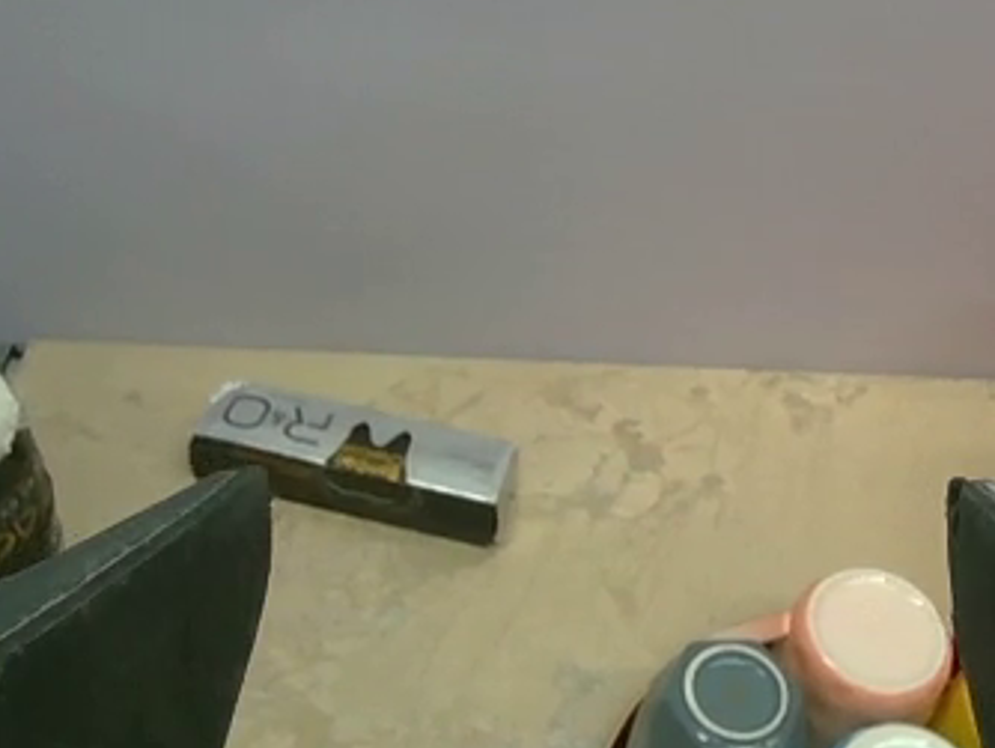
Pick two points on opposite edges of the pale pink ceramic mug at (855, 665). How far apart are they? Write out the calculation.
True span ≈ 7.4 cm
Edges: (811, 585), (886, 720)
Apparent span = √((886 - 811)² + (720 - 585)²) = 154 px
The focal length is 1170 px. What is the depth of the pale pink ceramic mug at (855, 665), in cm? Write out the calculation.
Distance from the camera = focal length × true span / apparent span = 1170 × 7.4 / 154 = 56.2 cm
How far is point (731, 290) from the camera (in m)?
0.79
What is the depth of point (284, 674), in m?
0.61
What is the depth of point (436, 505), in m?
0.68
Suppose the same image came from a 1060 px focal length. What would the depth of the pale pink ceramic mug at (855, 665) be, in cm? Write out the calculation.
Distance from the camera = focal length × true span / apparent span = 1060 × 7.4 / 154 = 50.9 cm
